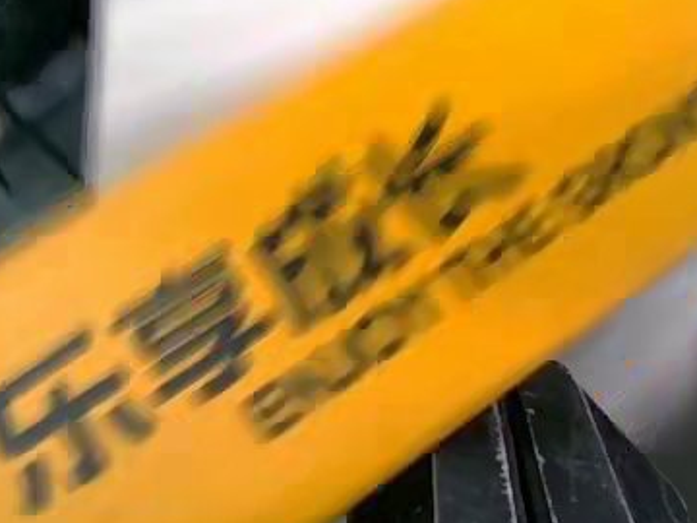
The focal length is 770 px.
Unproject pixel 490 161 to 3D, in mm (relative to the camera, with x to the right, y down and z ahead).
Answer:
(15, -10, 80)

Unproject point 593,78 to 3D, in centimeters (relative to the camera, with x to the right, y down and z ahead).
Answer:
(2.7, -2.0, 8.3)

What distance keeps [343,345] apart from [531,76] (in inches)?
1.38

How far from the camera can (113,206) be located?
7.8 centimetres

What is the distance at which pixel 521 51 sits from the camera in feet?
0.264

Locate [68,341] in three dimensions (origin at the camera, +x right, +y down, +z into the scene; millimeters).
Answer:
(-26, 8, 73)

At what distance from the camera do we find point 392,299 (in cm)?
7.5

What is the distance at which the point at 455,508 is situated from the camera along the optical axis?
6.1 cm

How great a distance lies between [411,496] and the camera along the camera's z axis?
0.064 meters

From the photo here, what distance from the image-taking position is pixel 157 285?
0.240 feet

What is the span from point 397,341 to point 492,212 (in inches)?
0.67

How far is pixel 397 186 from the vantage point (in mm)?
79

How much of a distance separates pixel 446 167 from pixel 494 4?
0.059ft

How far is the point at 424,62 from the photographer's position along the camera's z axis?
0.078 m

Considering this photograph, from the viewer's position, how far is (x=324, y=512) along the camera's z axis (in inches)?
2.49

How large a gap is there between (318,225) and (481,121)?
20 millimetres

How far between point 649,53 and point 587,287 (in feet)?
0.097
